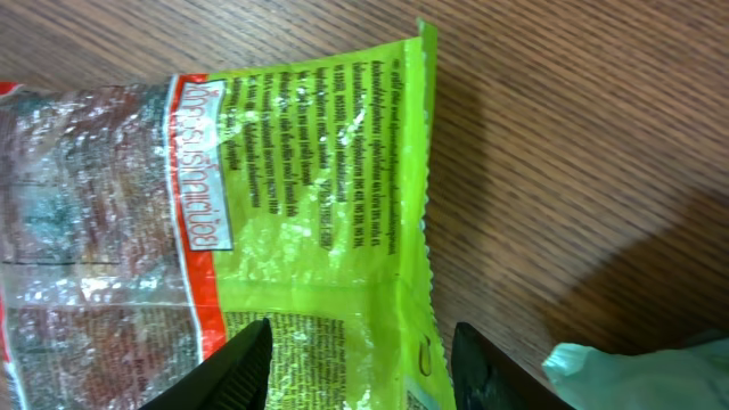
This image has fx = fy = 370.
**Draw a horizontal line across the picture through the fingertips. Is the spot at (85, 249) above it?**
Yep.

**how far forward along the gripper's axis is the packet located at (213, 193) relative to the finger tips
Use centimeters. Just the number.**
1.7

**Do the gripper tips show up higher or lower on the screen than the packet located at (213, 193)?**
Lower.

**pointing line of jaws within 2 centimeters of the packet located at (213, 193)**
Nope.

